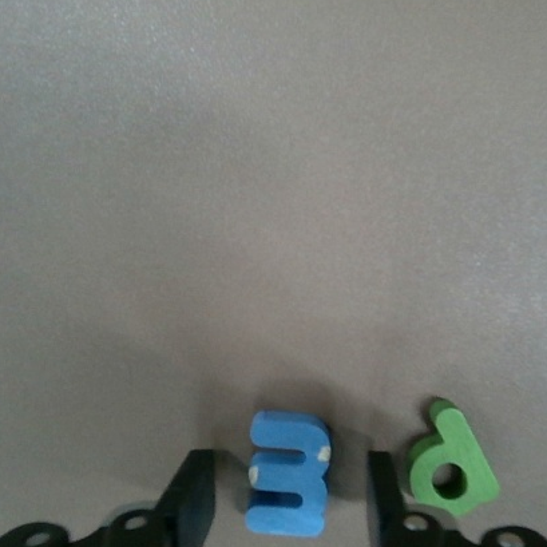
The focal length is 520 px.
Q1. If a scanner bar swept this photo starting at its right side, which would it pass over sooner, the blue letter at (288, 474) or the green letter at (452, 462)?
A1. The green letter

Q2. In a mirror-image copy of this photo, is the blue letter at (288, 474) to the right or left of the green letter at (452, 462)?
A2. Right

